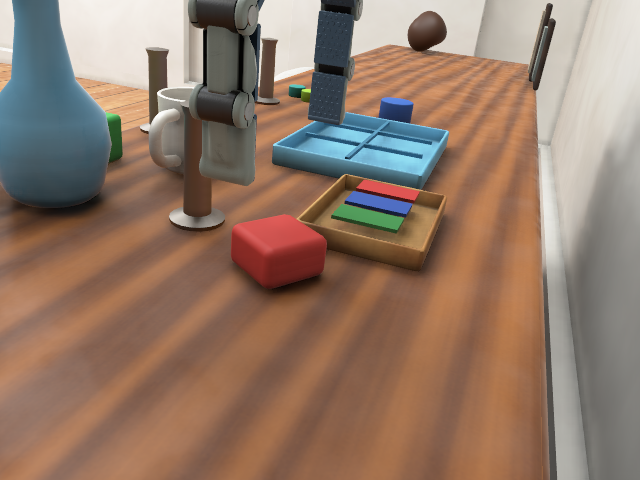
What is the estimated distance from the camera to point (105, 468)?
225 millimetres

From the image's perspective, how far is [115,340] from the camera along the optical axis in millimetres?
299

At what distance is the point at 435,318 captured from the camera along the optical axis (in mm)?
352

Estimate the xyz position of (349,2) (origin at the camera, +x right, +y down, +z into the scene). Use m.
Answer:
(0.019, -0.156, 0.365)

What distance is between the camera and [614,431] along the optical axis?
3.293ft

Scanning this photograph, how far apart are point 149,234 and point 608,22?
2486mm

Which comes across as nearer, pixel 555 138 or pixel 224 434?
pixel 224 434

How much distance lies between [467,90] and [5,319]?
1045 mm

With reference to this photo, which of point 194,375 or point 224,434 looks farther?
point 194,375

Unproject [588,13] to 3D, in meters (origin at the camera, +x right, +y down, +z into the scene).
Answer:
(1.531, -1.291, 3.174)

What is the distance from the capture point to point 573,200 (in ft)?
6.850

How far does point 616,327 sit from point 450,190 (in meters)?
0.778

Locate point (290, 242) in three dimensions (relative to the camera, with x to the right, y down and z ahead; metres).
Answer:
(-0.019, 0.002, 0.360)

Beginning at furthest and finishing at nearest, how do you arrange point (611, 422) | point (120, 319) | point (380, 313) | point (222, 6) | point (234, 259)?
point (611, 422), point (234, 259), point (380, 313), point (120, 319), point (222, 6)

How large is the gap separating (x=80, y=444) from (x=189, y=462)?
0.154 feet

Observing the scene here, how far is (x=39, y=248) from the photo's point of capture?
380 mm

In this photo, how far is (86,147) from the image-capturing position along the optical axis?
1.370ft

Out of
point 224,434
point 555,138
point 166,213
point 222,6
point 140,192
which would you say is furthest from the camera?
point 555,138

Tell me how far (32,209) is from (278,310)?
22.9 cm

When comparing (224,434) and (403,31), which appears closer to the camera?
(224,434)

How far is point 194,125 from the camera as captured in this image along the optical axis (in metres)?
0.403

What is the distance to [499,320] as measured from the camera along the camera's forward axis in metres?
0.357

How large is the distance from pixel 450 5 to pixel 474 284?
3294 millimetres
